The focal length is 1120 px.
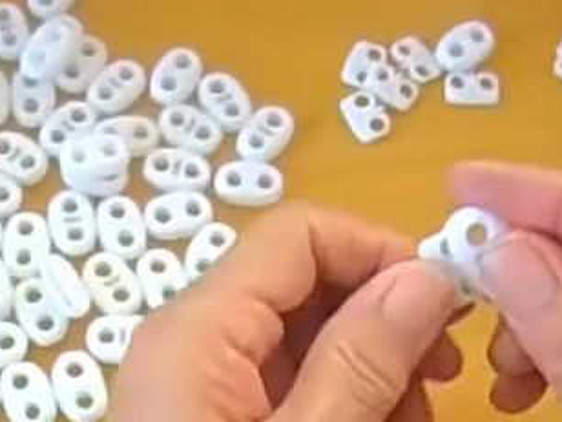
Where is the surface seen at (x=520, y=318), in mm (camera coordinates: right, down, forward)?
(54, 25, 260)

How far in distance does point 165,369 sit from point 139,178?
0.429ft

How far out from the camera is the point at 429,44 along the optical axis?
401 millimetres

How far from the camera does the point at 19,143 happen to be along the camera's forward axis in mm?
369

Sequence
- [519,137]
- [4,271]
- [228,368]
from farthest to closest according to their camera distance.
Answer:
[519,137], [4,271], [228,368]

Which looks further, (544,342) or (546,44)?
(546,44)

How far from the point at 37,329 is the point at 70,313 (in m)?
0.011

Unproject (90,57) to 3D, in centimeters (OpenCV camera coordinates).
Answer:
(-6.7, -5.4, 38.7)

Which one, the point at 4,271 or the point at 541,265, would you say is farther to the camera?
the point at 4,271

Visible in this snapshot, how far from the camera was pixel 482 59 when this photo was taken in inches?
15.74

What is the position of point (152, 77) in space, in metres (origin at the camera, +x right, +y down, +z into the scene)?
(-0.044, -0.046, 0.384)

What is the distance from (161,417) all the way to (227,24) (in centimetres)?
19.1

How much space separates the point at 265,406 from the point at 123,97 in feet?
0.523

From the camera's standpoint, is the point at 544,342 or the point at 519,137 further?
the point at 519,137

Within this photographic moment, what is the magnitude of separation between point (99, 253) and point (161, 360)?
0.371 feet

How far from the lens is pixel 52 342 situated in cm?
34.2

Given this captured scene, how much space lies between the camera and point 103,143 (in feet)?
1.201

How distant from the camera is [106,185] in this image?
364 mm

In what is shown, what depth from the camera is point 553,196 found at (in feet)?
0.844

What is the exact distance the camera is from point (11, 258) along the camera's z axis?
35.1 centimetres

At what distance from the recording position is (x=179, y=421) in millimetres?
242

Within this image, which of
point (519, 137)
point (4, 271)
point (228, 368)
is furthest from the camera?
point (519, 137)
